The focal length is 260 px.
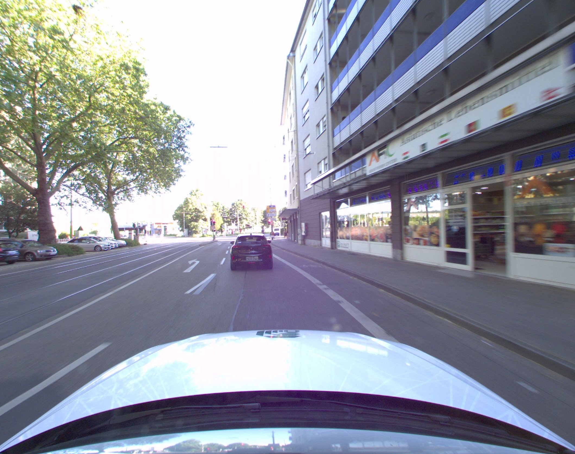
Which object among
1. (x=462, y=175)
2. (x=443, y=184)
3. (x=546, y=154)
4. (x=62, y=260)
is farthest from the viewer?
(x=62, y=260)

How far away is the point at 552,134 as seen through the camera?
18.3 ft

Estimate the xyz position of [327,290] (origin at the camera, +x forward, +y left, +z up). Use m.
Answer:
(6.66, -0.97, -1.57)

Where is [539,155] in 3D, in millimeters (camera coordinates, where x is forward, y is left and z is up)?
(6989, -6290, 1776)

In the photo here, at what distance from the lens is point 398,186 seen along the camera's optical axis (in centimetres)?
1043

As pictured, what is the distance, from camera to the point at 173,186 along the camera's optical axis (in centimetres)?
3694

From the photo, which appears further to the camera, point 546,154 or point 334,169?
point 334,169

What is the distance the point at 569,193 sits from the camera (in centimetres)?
603

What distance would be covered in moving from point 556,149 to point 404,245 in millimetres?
4882

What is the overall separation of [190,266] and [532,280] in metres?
11.3

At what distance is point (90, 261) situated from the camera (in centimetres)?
1524

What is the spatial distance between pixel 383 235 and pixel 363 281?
4.44 m

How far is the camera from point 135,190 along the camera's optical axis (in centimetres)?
3634

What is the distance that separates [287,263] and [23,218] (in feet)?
106

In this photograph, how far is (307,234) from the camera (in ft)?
73.5

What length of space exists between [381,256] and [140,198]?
41.6m

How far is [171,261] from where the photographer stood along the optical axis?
14.2 m

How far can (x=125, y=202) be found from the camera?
132 feet

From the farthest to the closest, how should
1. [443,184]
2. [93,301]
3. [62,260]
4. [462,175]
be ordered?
[62,260] → [443,184] → [462,175] → [93,301]

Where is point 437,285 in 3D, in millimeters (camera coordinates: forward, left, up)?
(6234, -3411, -1338)

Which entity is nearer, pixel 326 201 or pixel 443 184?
pixel 443 184

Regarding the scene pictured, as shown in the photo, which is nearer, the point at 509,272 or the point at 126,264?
the point at 509,272

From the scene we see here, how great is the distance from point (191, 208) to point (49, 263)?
63.3 m
